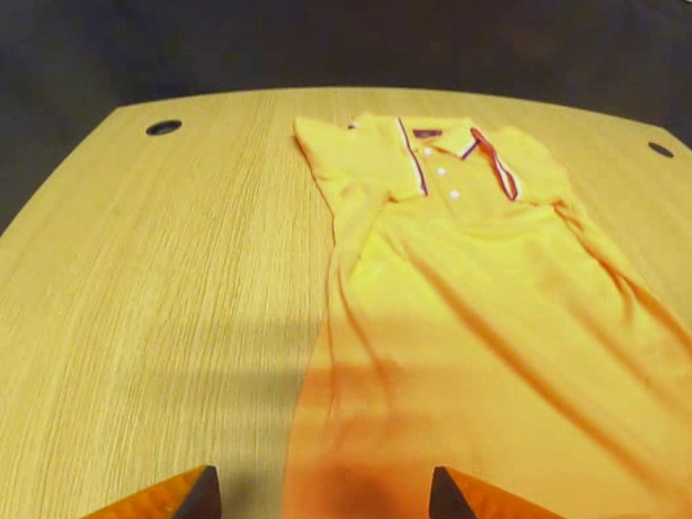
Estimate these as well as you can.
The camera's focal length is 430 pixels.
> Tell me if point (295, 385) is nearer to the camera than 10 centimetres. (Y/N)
N
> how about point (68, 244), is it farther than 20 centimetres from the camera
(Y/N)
Y
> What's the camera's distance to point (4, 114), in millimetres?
Roughly 519 millimetres from the viewpoint.
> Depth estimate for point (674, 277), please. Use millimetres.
Somewhere near 317 millimetres.
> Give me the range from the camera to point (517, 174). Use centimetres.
Its depth is about 42.0 centimetres.
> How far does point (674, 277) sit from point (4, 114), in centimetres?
Around 99.3 centimetres, point to point.
